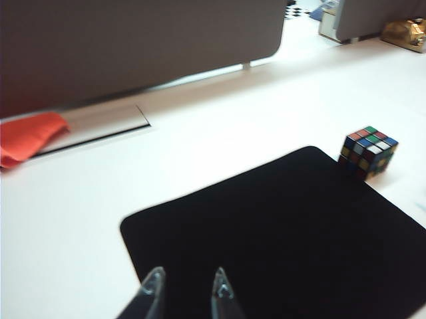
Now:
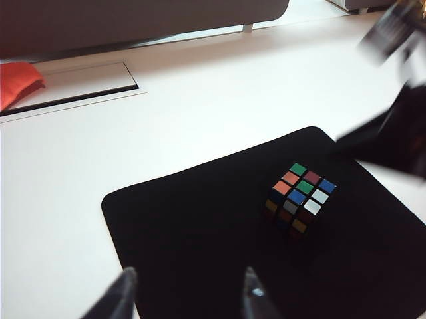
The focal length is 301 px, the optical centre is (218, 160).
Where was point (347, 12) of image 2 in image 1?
[339, 43]
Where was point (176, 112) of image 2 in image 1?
[184, 143]
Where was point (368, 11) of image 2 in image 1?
[359, 40]
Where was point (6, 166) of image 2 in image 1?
[38, 200]
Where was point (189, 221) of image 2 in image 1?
[199, 236]
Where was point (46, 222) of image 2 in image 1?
[73, 244]
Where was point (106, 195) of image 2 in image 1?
[127, 216]
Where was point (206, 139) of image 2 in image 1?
[212, 165]
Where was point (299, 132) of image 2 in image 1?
[298, 152]
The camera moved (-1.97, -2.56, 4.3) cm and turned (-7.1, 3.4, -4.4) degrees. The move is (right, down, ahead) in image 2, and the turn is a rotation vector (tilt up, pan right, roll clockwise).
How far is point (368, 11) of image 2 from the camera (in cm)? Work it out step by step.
Match in image 1: (359, 40)
Lens distortion: small
Corrected for the turn = (359, 40) rotated by (7.1, -3.4, 4.4) degrees = (355, 10)
Disparity in x = 355 − 368 = -13 px
Pixels from centre = 355 − 218 = 137 px
Depth = (focal length × move right − pixels from centre × move ahead) ÷ disparity = (301 × (-1.97) − 137 × 4.3) ÷ (-13) = (-592.97 − 589.1) ÷ (-13) = -1182.07 ÷ (-13) = 90.9 cm
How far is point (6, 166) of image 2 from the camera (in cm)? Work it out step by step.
Match in image 1: (38, 200)
Lens distortion: small
Corrected for the turn = (38, 200) rotated by (7.1, -3.4, 4.4) degrees = (13, 148)
Disparity in y = 148 − 166 = -18 px
Pixels from centre = 148 − 160 = -12 px
Depth = (focal length × move down − pixels from centre × move ahead) ÷ disparity = (301 × (-2.56) − (-12) × 4.3) ÷ (-18) = (-770.56 − (-51.6)) ÷ (-18) = -718.96 ÷ (-18) = 39.9 cm
